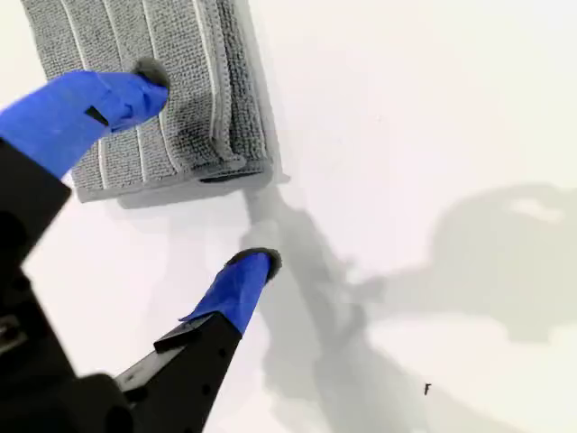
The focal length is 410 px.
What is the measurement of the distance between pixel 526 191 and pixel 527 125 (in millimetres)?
23

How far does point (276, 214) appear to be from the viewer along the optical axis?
18.4cm

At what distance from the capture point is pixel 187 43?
15.5 centimetres

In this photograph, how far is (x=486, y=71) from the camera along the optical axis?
143 millimetres

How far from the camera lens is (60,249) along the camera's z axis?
0.773ft

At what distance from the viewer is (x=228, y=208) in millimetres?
191

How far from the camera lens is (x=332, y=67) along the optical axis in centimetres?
16.4

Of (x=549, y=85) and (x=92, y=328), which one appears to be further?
(x=92, y=328)

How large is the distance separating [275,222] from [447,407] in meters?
0.109

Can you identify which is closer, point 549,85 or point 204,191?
point 549,85

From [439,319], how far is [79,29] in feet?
0.643

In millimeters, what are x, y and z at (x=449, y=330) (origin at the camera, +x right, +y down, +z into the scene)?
(65, 47, 168)

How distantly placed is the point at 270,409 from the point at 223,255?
0.277 feet

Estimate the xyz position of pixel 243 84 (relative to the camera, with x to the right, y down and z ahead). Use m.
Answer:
(-0.019, -0.052, 0.161)

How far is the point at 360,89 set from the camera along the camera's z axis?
16.2cm

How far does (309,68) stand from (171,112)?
0.059m

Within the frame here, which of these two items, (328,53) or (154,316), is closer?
(328,53)

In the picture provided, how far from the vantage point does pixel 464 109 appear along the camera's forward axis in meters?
0.149

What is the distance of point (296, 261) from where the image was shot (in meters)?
0.186

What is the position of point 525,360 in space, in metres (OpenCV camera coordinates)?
(0.091, 0.056, 0.159)
